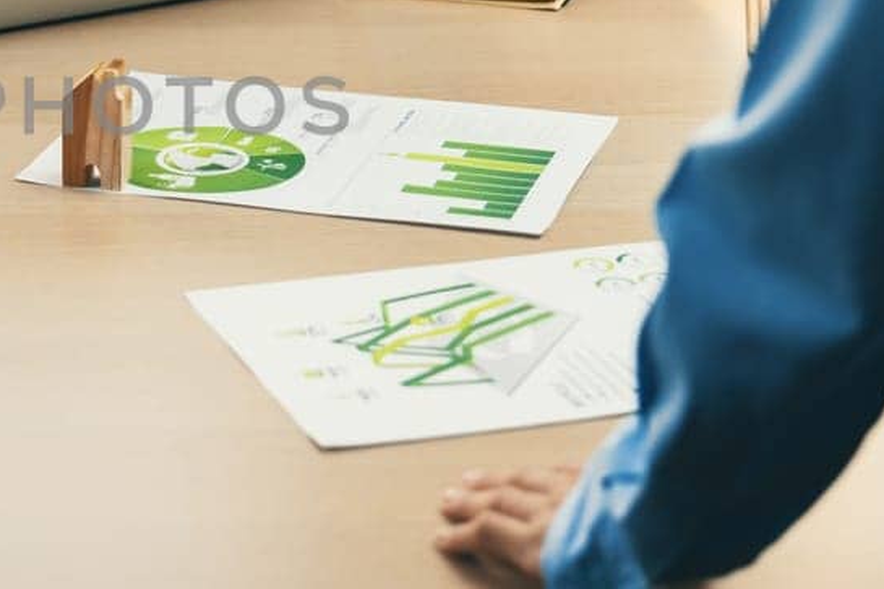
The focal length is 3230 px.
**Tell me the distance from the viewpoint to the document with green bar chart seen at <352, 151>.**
1.73 m

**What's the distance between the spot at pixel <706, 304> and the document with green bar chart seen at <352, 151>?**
0.51 m

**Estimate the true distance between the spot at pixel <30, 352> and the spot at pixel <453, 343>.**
0.20 m

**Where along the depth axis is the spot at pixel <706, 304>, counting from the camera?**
1.22 m

